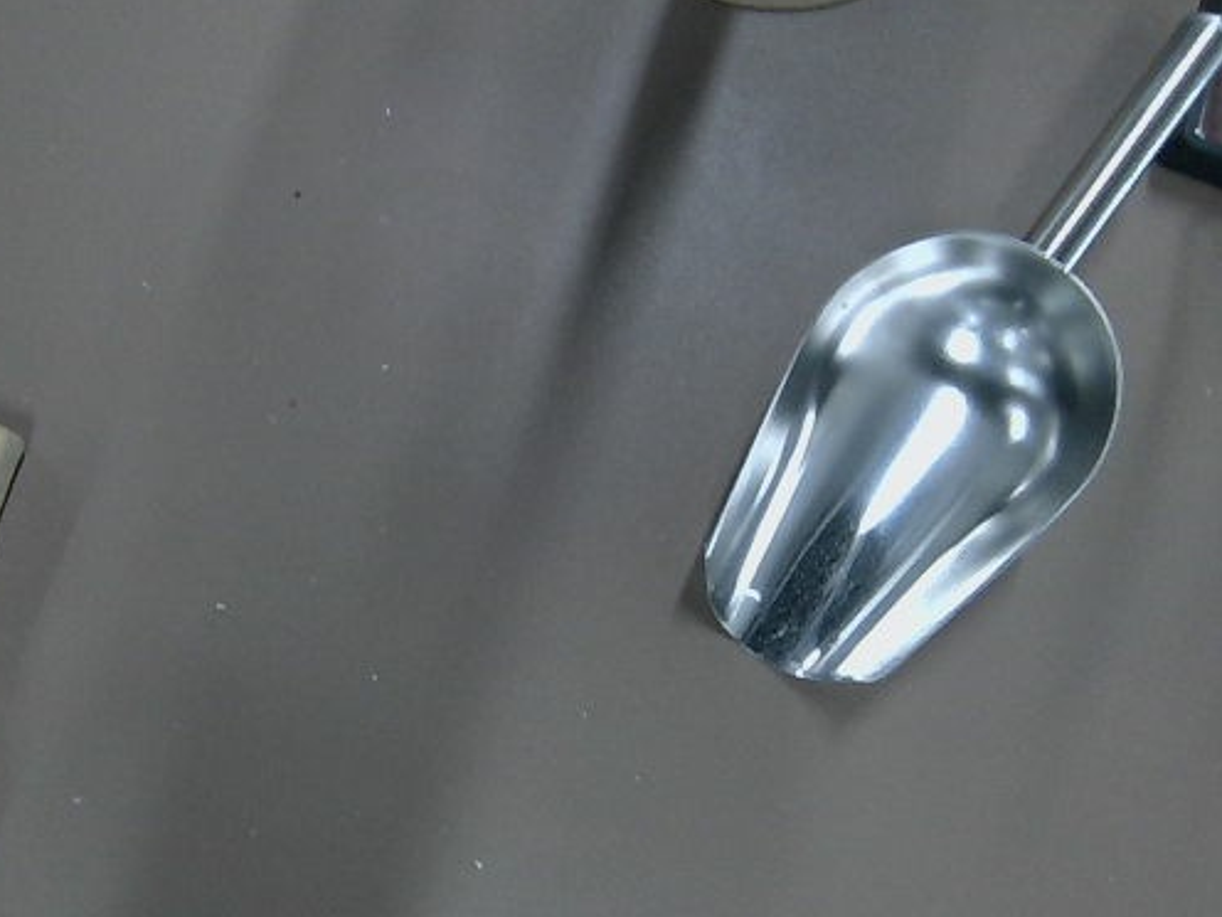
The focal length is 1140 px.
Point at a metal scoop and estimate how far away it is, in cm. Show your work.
Location: (915, 494)
Opposite edges: (913, 242), (1110, 439)
Apparent size = √((1110 - 913)² + (439 - 242)²) = 279 px
True size ≈ 8.6 cm
Distance from the camera = focal length · true size / apparent size = 1140 · 8.6 / 279 = 35.1 cm
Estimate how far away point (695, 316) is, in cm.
39.2
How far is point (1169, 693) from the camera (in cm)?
37.9
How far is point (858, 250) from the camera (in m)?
0.398
